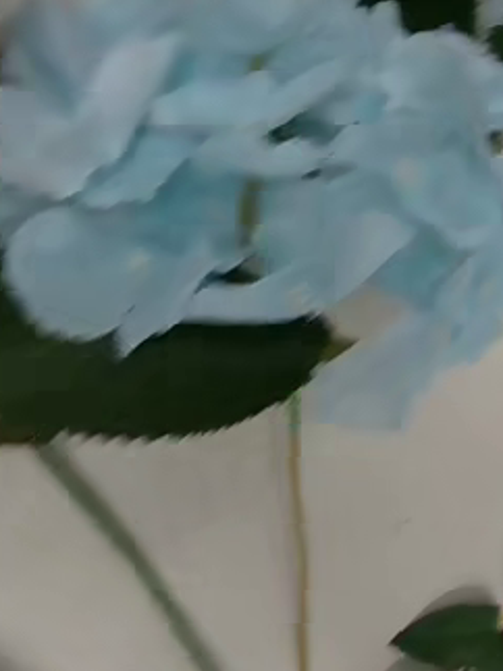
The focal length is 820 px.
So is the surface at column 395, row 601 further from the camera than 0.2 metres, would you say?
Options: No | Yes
Yes

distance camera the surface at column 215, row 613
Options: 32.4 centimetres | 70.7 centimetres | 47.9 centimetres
32.4 centimetres

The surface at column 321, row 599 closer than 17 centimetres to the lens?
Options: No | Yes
No

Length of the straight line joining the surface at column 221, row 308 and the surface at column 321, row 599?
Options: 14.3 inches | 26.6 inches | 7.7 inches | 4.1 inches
7.7 inches

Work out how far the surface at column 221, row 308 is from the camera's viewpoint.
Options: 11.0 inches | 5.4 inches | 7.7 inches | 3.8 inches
7.7 inches

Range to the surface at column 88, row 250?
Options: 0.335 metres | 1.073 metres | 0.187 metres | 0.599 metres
0.187 metres

